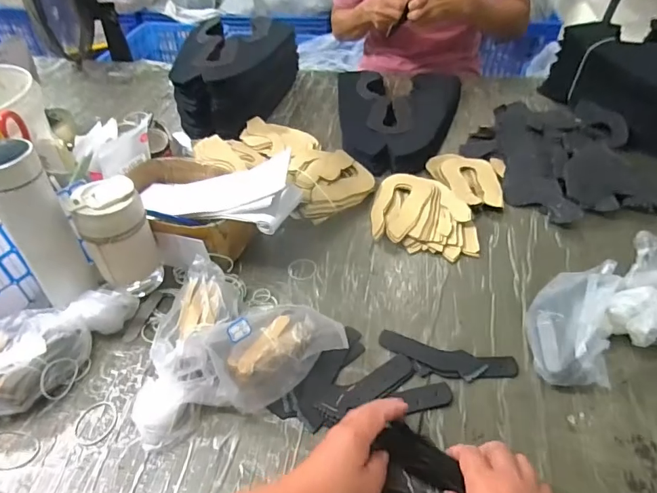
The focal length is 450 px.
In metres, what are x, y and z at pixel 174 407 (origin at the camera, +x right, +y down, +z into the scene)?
(-0.165, 0.171, 0.459)

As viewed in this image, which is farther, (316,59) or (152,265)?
(316,59)

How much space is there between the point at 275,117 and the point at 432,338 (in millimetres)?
605

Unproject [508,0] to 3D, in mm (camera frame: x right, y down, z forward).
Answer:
(382, -526, 1002)

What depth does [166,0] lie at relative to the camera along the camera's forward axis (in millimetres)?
2164

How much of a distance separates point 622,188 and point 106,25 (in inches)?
47.13

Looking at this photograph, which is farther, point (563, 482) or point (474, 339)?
point (474, 339)

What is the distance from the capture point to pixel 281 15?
208.3 cm

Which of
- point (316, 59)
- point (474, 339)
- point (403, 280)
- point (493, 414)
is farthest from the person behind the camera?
point (316, 59)

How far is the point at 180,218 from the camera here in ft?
2.000

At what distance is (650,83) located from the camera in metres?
0.772

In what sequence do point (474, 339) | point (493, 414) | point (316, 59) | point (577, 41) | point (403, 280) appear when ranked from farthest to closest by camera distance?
point (316, 59) > point (577, 41) > point (403, 280) > point (474, 339) > point (493, 414)

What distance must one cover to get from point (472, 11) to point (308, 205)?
2.063 feet

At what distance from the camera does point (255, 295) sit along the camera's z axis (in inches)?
23.67

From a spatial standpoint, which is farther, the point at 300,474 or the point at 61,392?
the point at 61,392

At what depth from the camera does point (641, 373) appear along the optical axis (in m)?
0.521

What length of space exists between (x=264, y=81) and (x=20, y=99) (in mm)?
447

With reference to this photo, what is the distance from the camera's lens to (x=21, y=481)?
0.422 metres

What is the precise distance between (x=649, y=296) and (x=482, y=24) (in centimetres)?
74.1

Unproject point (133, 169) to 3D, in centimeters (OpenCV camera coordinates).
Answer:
(-30.0, -11.7, 66.3)

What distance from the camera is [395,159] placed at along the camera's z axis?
0.785m

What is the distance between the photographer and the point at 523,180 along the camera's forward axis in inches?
29.39

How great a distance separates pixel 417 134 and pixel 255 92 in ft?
1.074
